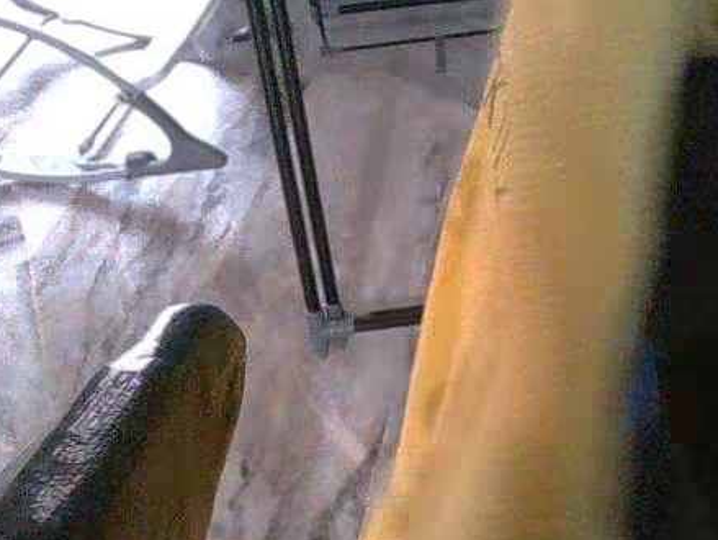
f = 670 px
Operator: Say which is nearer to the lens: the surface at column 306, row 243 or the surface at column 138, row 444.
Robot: surface at column 138, row 444
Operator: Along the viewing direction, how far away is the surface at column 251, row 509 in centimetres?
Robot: 72.5
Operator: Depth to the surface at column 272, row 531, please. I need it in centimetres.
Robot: 70.8
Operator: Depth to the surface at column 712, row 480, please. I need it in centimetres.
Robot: 7.6
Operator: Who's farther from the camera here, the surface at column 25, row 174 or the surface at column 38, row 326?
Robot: surface at column 25, row 174
